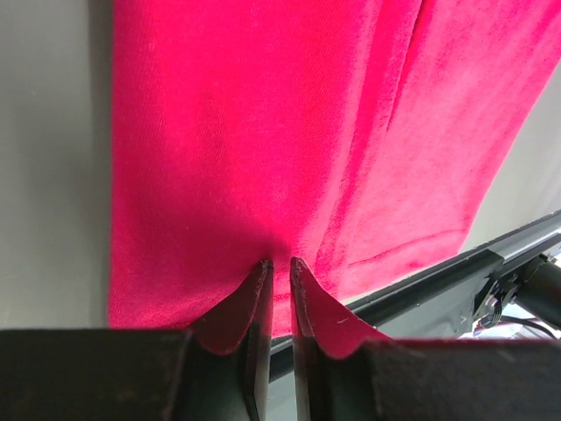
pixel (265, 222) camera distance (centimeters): 13.1
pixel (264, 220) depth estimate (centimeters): 13.0
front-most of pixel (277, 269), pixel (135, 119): pixel (135, 119)
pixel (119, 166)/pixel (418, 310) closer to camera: pixel (119, 166)
